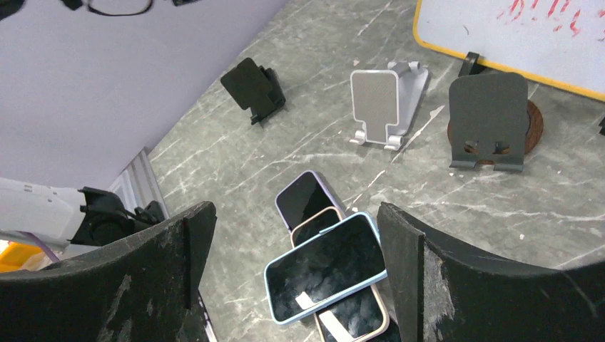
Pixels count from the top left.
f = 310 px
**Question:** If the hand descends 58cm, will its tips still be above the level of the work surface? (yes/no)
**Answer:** no

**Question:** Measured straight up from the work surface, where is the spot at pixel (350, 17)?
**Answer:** 0.0cm

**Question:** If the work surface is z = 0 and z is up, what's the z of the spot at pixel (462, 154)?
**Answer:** 1.5cm

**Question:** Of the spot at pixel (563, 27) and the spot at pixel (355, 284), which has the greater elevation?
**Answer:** the spot at pixel (563, 27)

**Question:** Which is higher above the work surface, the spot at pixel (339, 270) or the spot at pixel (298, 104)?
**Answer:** the spot at pixel (339, 270)

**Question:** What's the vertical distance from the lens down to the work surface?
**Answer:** 35.0cm

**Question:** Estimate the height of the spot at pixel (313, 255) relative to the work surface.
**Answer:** 3.8cm

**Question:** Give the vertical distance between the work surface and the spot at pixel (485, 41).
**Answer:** 4.3cm

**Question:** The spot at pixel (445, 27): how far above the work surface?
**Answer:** 4.6cm

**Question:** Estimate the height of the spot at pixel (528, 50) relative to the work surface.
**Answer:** 4.4cm

